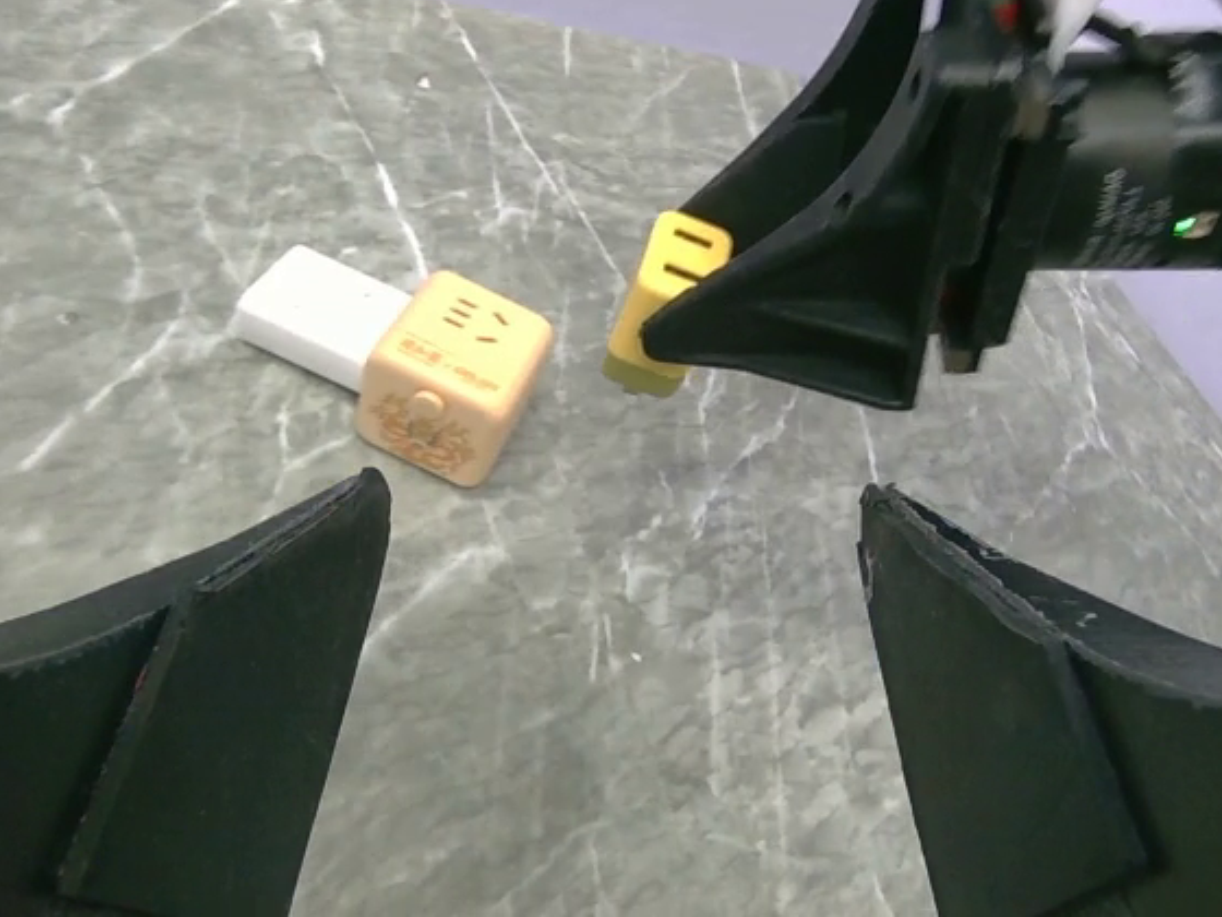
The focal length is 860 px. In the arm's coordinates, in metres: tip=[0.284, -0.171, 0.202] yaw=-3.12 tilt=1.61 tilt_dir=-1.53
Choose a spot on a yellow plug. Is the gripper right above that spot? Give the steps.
Yellow plug: at (686, 249)
Going straight down, the gripper lands at: (391, 800)
Error right in the picture ≈ 0.030 m
Error up in the picture ≈ 0.122 m
Picture right, in the arm's axes = (cos(yaw), sin(yaw)) = (cos(-3.12), sin(-3.12)) = (-1.000, -0.022)
Picture up, in the arm's axes = (-sin(yaw), cos(yaw)) = (0.022, -1.000)
Move = error right * picture right + error up * picture up = 0.030 * (-1.000, -0.022) + 0.122 * (0.022, -1.000) = (-0.027, -0.123) m
New position = tip + move = (0.284, -0.171) + (-0.027, -0.123) = (0.257, -0.294) m
Distance to move = sqrt((-0.027)^2 + (-0.123)^2) = 0.126 m
Lined up (within 0.02 m)? 0.126 >= 0.02, so no
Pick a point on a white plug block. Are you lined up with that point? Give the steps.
White plug block: at (317, 315)
Going straight down, the gripper lands at: (391, 800)
Error right in the picture ≈ -0.073 m
Error up in the picture ≈ 0.165 m
Picture right, in the arm's axes = (cos(yaw), sin(yaw)) = (cos(-3.12), sin(-3.12)) = (-1.000, -0.022)
Picture up, in the arm's axes = (-sin(yaw), cos(yaw)) = (0.022, -1.000)
Move = error right * picture right + error up * picture up = -0.073 * (-1.000, -0.022) + 0.165 * (0.022, -1.000) = (0.077, -0.163) m
New position = tip + move = (0.284, -0.171) + (0.077, -0.163) = (0.361, -0.334) m
Distance to move = sqrt(0.077^2 + (-0.163)^2) = 0.180 m
Lined up (within 0.02 m)? 0.180 >= 0.02, so no
